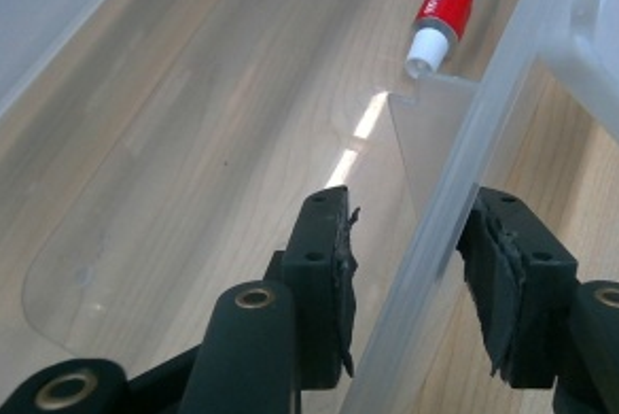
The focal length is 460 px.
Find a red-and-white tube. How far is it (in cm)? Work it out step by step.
Location: (441, 20)
Edge pixels: (416, 18), (462, 33)
Span in pixels = √((462 − 416)² + (33 − 18)²) = 48 px
Actual span ≈ 2.0 cm
Depth = focal length × actual span / span in pixels = 460 × 2.0 / 48 = 19.2 cm
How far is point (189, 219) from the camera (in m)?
0.196
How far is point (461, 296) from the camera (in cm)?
16.6
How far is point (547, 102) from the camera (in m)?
0.190
